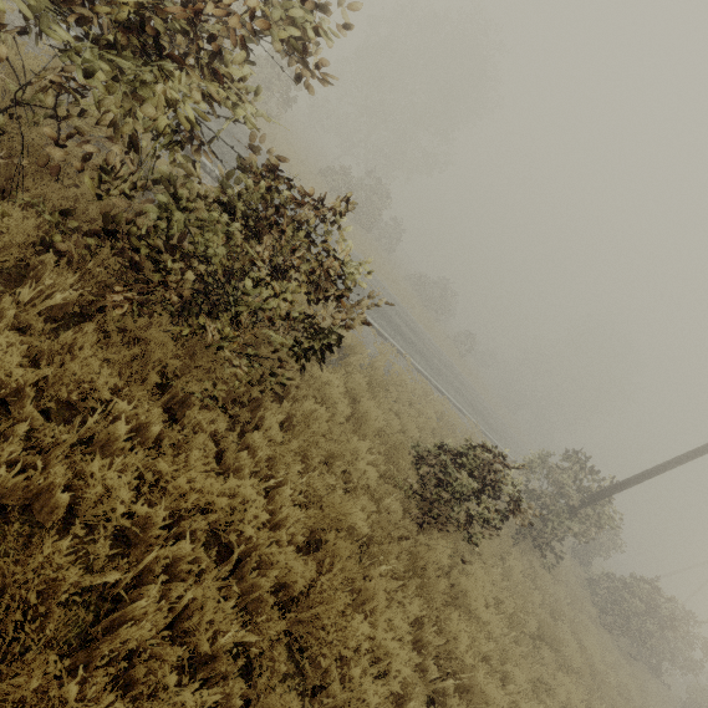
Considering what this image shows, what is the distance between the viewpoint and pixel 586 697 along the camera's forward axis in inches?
360

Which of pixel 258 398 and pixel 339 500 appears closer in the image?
pixel 339 500

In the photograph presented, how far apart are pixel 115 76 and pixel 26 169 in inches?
67.2

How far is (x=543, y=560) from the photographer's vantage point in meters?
13.3

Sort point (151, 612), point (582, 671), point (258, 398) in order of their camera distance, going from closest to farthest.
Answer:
1. point (151, 612)
2. point (258, 398)
3. point (582, 671)

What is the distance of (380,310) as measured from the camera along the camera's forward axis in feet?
50.3

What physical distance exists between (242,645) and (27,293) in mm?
3376

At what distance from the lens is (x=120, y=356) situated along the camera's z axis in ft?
11.8

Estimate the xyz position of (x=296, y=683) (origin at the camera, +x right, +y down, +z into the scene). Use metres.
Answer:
(-0.50, 2.87, 3.60)

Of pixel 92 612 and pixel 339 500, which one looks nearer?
pixel 92 612

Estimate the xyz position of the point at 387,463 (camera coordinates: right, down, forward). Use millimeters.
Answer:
(619, 1999, 7420)

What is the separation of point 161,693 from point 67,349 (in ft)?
8.41

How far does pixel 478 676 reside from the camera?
529 cm

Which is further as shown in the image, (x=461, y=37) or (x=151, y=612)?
(x=461, y=37)

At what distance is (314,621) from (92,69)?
4.66 m

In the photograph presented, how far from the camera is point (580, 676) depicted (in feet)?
33.2

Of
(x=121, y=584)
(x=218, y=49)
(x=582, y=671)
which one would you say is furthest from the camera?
(x=582, y=671)

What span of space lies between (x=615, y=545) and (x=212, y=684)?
24004 mm

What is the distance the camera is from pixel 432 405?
12860 millimetres

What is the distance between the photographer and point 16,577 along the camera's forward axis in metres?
2.14

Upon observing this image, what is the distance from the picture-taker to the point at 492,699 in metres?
5.18

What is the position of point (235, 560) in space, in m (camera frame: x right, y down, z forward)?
(-1.10, 1.91, 3.78)
